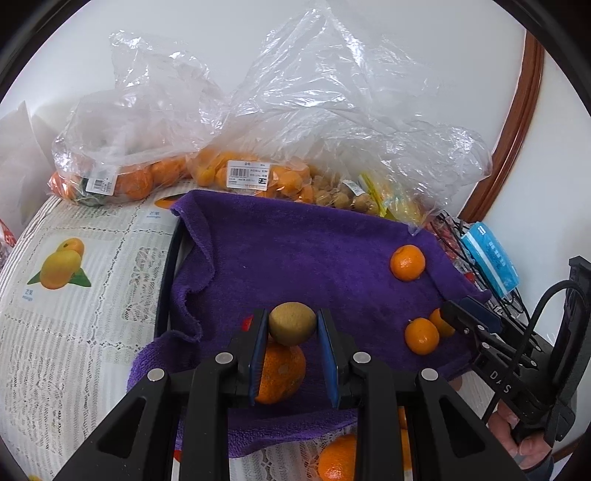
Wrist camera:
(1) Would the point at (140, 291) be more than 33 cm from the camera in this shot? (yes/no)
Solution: no
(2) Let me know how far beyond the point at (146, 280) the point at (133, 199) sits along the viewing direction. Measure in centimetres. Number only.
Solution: 5.5
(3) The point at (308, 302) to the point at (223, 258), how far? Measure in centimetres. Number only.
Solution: 8.5
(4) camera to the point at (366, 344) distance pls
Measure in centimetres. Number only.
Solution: 17.6
